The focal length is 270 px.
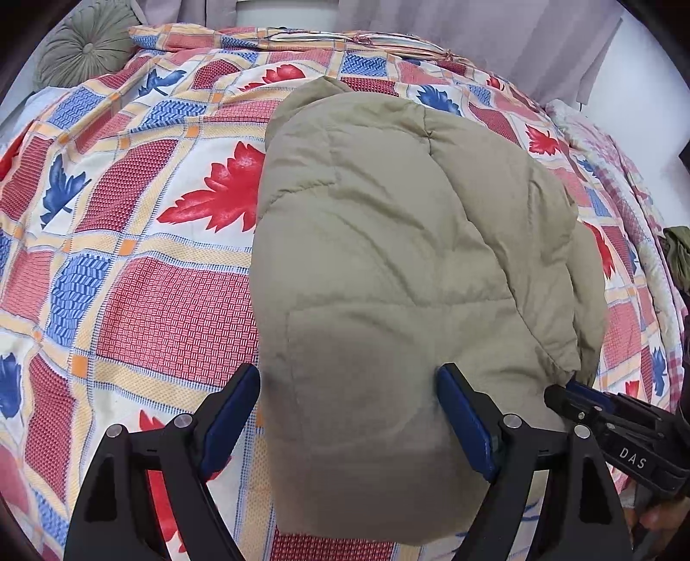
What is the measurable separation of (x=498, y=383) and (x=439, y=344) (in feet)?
0.159

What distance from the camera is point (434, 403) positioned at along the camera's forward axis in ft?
0.349

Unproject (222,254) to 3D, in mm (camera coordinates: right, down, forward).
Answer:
(-113, -37, 221)

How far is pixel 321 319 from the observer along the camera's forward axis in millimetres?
110

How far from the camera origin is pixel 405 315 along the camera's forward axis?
118 millimetres

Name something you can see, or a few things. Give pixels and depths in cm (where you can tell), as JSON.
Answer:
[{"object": "patterned bedspread", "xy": [130, 280], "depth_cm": 17.7}, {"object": "dark green cloth", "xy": [680, 254]}, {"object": "khaki padded jacket", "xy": [387, 241], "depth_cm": 12.5}, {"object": "checked blanket", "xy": [622, 172]}, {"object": "round green cushion", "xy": [86, 48]}]

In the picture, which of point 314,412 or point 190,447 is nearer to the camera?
point 190,447

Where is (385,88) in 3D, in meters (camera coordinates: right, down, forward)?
(0.060, -0.329, 0.327)

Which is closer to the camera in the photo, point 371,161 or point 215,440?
point 215,440

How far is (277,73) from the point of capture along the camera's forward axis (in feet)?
1.070

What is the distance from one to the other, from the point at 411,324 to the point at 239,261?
0.549ft

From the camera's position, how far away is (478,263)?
13.3 cm

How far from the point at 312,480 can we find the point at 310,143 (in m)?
0.184

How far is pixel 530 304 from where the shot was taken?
5.46 inches

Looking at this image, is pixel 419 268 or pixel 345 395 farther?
pixel 419 268

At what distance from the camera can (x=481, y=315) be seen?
130 mm

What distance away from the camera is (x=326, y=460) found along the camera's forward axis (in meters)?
0.097

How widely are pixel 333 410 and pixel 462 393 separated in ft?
0.171
